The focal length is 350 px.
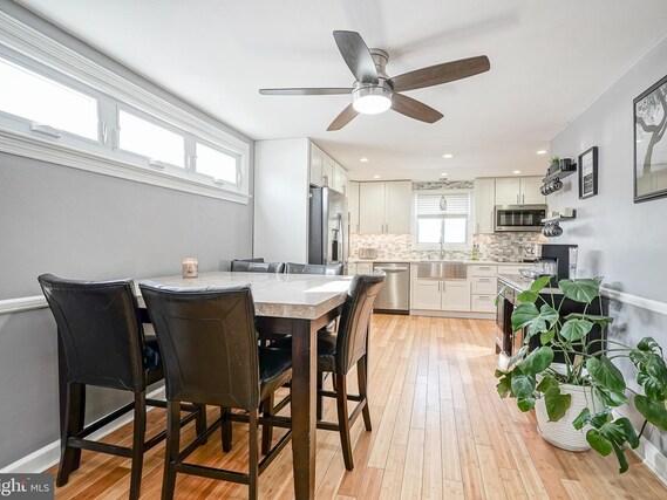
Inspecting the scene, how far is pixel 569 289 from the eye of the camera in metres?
1.97

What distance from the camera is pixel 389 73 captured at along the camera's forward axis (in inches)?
91.6

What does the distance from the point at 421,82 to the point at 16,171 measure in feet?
6.90

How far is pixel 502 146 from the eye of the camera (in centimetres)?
400

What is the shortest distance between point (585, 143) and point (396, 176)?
3300 mm

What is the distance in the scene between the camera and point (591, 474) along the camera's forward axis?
171cm

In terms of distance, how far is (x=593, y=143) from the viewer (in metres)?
2.61

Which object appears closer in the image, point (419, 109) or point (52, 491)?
point (52, 491)

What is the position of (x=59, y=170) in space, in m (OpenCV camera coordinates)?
(-1.49, -0.43, 1.95)

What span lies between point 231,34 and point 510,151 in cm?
355

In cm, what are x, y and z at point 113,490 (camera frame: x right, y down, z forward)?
(-103, 113, 167)

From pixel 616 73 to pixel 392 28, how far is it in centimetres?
162

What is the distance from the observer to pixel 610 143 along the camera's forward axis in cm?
236

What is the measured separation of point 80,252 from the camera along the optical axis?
2.06 meters

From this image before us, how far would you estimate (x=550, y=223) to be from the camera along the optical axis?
11.3 feet

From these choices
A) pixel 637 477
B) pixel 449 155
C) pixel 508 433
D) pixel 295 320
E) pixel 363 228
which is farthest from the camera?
pixel 363 228

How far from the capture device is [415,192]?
6263mm

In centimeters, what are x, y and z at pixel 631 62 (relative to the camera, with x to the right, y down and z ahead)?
(186, -117, 208)

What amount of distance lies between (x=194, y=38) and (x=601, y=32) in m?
2.26

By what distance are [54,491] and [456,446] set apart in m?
2.03

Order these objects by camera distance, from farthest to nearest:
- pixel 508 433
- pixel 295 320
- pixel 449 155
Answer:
pixel 449 155
pixel 508 433
pixel 295 320

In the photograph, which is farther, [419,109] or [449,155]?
[449,155]

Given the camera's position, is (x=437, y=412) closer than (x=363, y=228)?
Yes
